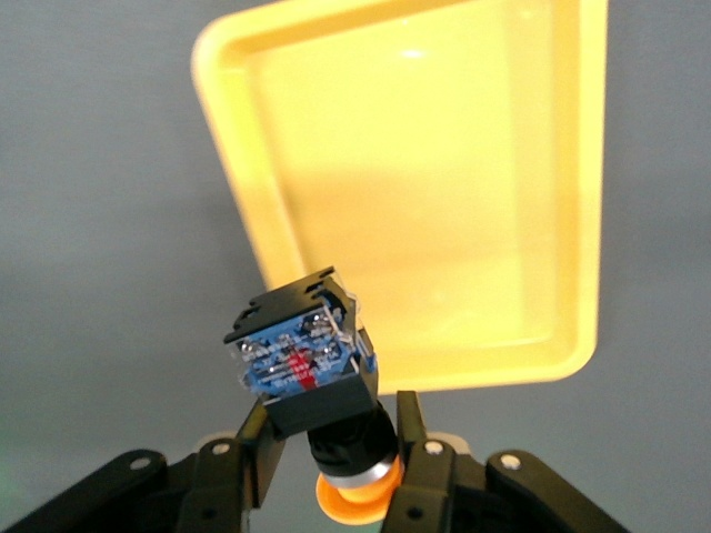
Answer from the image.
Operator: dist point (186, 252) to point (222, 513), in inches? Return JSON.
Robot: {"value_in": 13.8}
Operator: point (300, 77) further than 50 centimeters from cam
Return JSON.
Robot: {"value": false}
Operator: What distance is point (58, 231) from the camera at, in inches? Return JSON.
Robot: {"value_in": 16.1}
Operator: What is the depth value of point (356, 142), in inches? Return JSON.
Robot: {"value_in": 13.1}
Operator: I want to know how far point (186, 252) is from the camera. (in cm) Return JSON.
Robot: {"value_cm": 40.2}
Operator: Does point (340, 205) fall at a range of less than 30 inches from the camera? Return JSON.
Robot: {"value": true}
